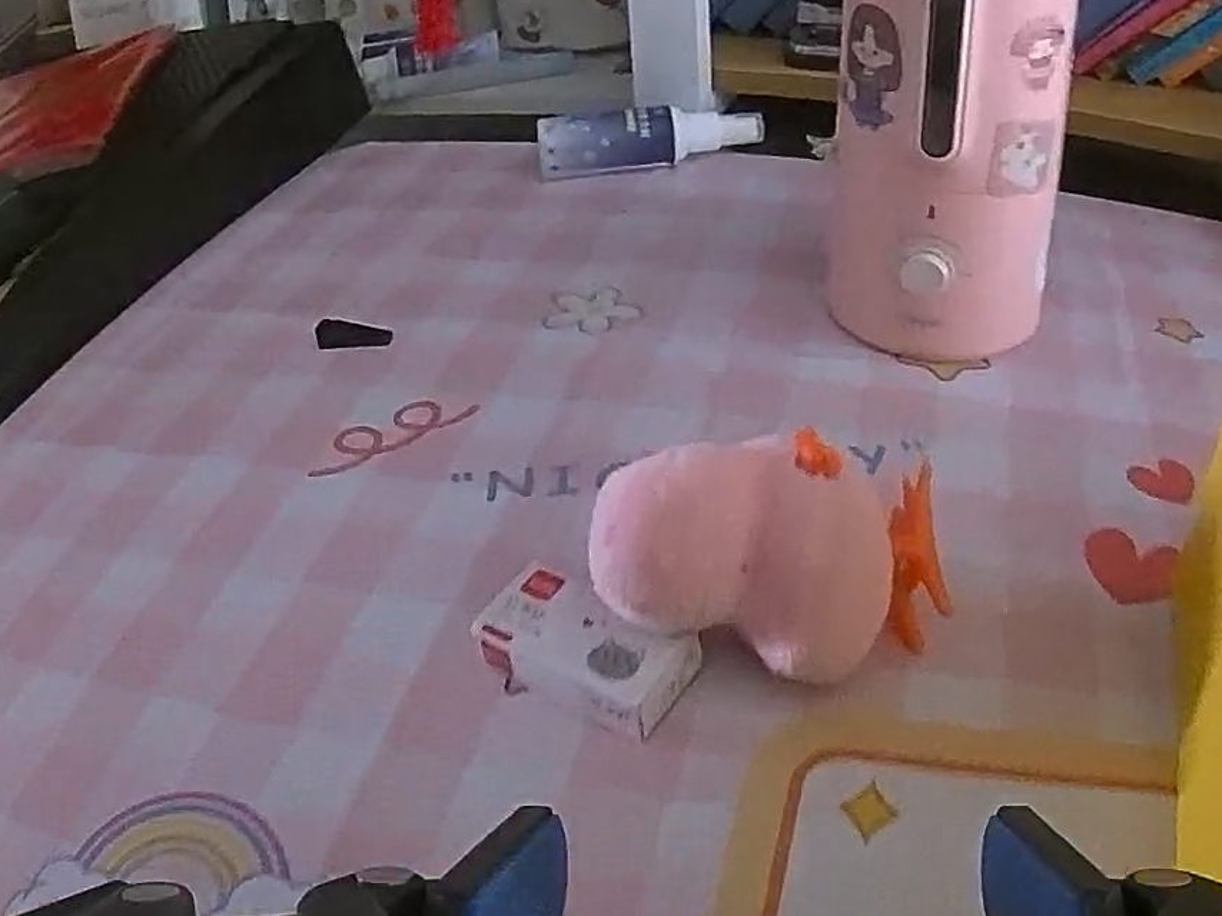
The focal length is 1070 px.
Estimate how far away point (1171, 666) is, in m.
0.287
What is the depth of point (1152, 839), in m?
0.246
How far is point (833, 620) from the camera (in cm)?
26.4
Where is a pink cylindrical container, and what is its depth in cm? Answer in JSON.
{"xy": [960, 2], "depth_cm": 29.9}
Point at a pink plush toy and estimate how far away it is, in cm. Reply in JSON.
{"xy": [770, 537], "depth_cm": 26.0}
